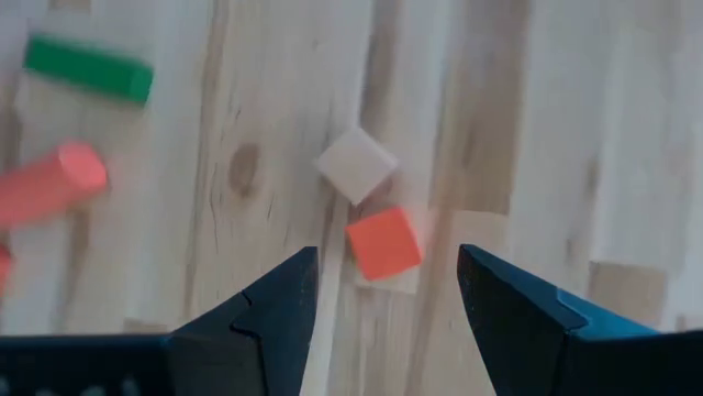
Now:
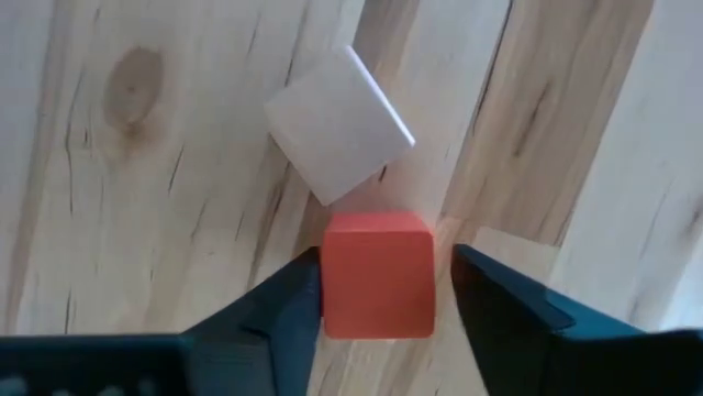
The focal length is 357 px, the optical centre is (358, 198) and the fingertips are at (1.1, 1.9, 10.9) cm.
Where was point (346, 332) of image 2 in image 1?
[376, 273]
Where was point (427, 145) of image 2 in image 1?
[412, 166]
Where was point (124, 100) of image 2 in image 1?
[239, 175]
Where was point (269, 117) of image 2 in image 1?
[319, 166]
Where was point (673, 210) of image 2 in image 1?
[577, 173]
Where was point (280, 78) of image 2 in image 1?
[323, 143]
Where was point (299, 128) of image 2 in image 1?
[336, 166]
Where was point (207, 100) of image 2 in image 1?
[283, 165]
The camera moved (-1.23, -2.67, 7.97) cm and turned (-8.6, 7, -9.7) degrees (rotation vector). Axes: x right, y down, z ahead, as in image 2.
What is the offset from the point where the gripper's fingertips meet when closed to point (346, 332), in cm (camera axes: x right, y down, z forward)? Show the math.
Same point in image 1: (376, 273)
Lens distortion: small
With the camera's turn undone = (376, 273) rotated by (8.6, -7, 9.7) degrees = (324, 217)
Parallax in y = 217 - 332 = -115 px
Pixels from centre = 217 - 198 = 19 px
Depth = (focal length * move down - pixels from centre * move ahead) / parallax = (357 * (-2.67) - 19 * 7.97) / (-115) = (-953.19 - 151.43) / (-115) = -1104.62 / (-115) = 9.6 cm
Right of the camera = (x - centre x) * depth / focal length = (346 - 358) * 9.6 / 357 = -0.3 cm
Down from the camera = (y - centre y) * depth / focal length = (332 - 198) * 9.6 / 357 = 3.6 cm
Offset = (right, down, depth) - fingertips = (-0.3, 3.6, 9.6) - (1.1, 1.9, 10.9) = (-1.4, 1.7, -1.3) cm
Between the fingers? maybe
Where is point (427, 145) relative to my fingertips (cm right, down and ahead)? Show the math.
Same point in image 1: (412, 166)
Lens distortion: small
With the camera's turn undone = (412, 166) rotated by (8.6, -7, 9.7) degrees = (378, 118)
Parallax in x = 378 - 427 = -49 px
Pixels from centre = 378 - 358 = 20 px
Depth = (focal length * move right - pixels from centre * move ahead) / parallax = (357 * (-1.23) - 20 * 7.97) / (-49) = (-439.11 - 159.4) / (-49) = -598.51 / (-49) = 12.2 cm
Right of the camera = (x - centre x) * depth / focal length = (427 - 358) * 12.2 / 357 = 2.4 cm
Down from the camera = (y - centre y) * depth / focal length = (145 - 198) * 12.2 / 357 = -1.8 cm
Offset = (right, down, depth) - fingertips = (2.4, -1.8, 12.2) - (1.1, 1.9, 10.9) = (1.3, -3.7, 1.3) cm
Between the fingers? no
